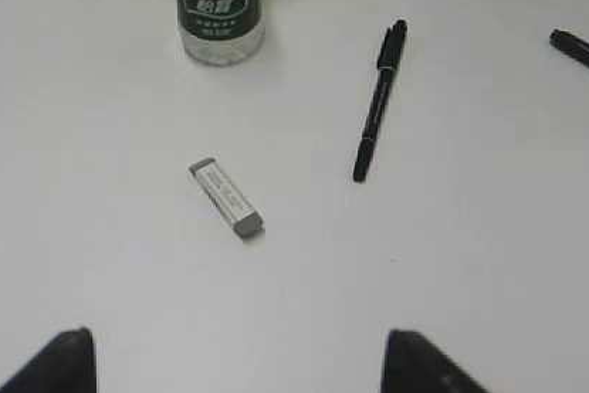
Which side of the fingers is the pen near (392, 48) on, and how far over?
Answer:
Right 111mm
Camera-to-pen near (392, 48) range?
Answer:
Approximately 473mm
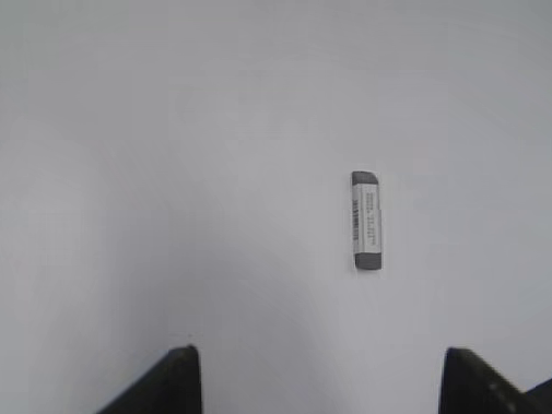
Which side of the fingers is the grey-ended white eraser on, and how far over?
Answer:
Right 32mm
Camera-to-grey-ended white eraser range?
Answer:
Approximately 340mm
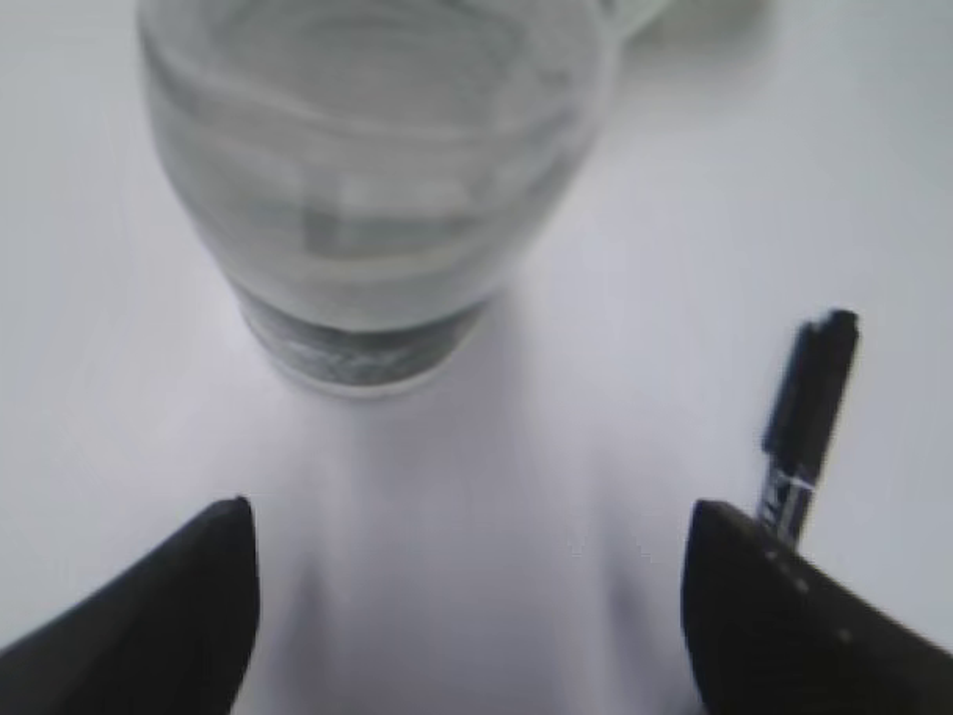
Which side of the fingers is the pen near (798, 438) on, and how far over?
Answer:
Right 82mm
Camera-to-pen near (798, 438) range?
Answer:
Approximately 190mm
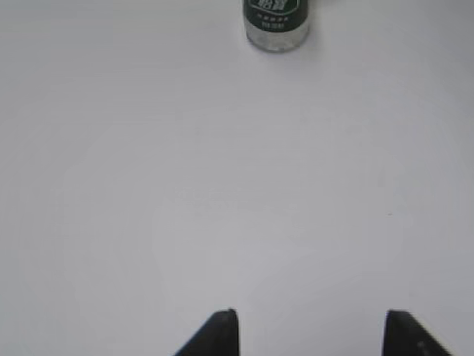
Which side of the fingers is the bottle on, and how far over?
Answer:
Left 24mm
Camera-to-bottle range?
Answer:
Approximately 403mm
